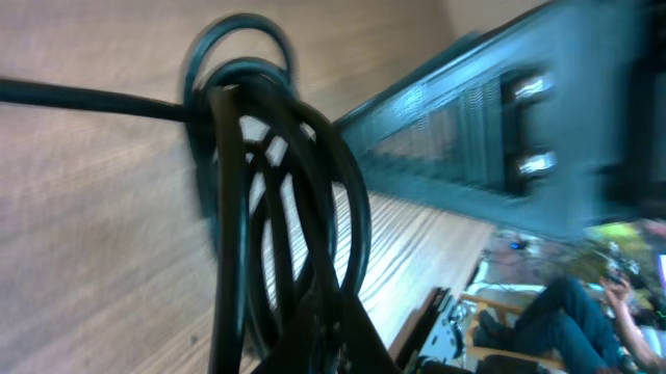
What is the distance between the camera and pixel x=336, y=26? 0.431m
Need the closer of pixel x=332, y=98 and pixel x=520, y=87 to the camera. Pixel x=520, y=87
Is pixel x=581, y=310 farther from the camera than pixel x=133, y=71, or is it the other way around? Pixel x=581, y=310
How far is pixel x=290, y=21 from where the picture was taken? 0.376m
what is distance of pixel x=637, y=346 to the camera 1.378m
